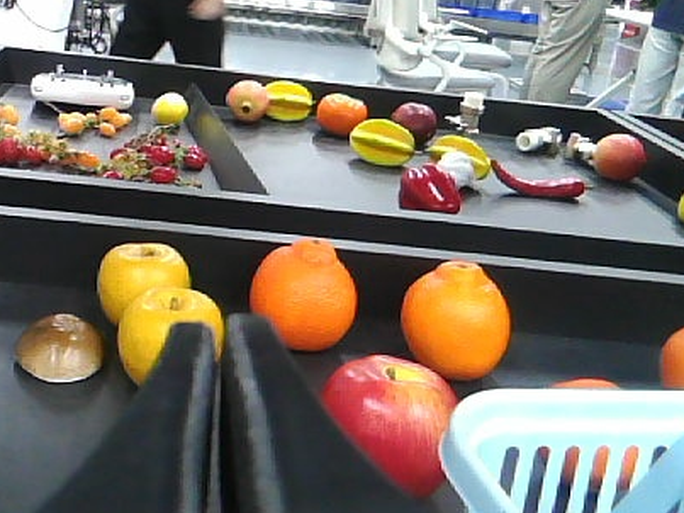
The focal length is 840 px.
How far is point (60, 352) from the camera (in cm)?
64.2
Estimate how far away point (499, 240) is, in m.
0.89
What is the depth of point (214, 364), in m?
0.10
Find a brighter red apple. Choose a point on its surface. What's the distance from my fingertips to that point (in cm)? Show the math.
Where the fingertips would meet: pixel (220, 370), depth ~ 12.0 cm
Brighter red apple: pixel (618, 153), depth ~ 130.5 cm
Ahead = object depth - fingertip depth = 130.5 - 12.0 = 118.5 cm
Right of the fingertips ~ 61.9 cm
Down from the fingertips ~ -4.1 cm
Distance = sqrt(ahead**2 + right**2 + down**2) = sqrt(118.5**2 + 61.9**2 + (-4.1)**2) = 133.8 cm
